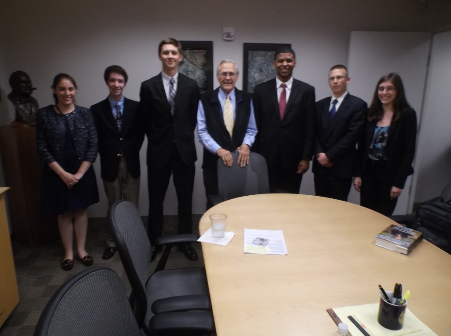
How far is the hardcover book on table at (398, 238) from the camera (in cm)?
137.6
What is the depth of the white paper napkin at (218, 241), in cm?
144.7
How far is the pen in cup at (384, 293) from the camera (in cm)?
90.7
